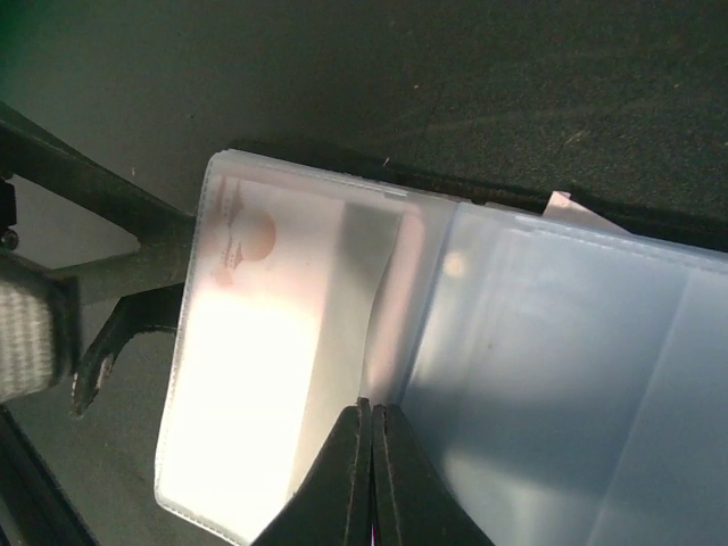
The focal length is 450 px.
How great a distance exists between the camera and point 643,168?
76mm

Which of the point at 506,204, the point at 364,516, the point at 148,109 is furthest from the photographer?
the point at 148,109

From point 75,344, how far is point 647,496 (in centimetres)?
8.8

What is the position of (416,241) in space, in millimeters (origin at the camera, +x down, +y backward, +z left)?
(-6, -87, -11)

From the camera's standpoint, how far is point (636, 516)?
68 mm

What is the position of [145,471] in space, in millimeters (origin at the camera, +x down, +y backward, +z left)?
(69, -154, 75)

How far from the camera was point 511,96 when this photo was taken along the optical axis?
89 mm

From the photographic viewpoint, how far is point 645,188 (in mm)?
76

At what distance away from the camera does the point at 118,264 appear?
0.113 meters

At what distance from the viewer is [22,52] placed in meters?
0.221

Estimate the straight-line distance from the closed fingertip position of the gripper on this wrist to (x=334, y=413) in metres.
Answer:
0.009

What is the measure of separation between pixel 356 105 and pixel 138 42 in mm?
108

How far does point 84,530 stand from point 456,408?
0.588ft

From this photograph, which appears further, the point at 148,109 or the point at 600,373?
the point at 148,109

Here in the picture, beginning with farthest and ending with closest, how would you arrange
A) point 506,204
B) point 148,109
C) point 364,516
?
point 148,109 → point 506,204 → point 364,516

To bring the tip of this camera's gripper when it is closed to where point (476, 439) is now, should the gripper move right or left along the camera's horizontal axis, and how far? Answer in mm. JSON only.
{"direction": "right", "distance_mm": 18}

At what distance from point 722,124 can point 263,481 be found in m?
0.116

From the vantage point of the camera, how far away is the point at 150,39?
0.159 meters

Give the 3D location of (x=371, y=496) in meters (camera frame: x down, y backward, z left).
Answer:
(0.036, -0.072, -0.002)

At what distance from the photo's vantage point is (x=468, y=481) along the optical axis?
8.1 centimetres

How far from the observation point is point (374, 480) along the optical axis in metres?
0.075

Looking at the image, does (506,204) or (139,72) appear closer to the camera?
(506,204)

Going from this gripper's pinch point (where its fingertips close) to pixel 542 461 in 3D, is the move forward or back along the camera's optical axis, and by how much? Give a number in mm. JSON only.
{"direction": "back", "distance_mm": 21}

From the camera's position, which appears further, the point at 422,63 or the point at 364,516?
the point at 422,63

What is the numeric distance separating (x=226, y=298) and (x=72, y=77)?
0.504 feet

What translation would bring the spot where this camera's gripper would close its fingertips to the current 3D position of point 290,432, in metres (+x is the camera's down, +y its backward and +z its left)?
(0.003, -0.007, 0.019)
